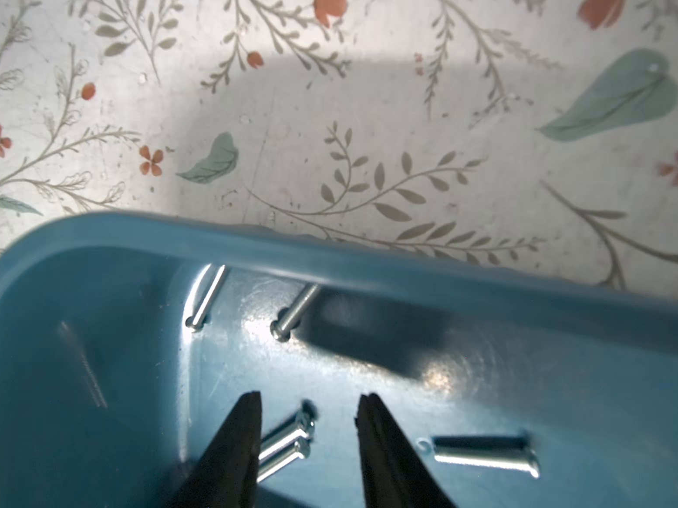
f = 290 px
Seen from the wrist camera, the single screw at pixel (484,452) is offset from the fingertips by 6.2 cm to the right.
The distance from the camera to the single screw at pixel (484,452) comes out to 10.8 cm.
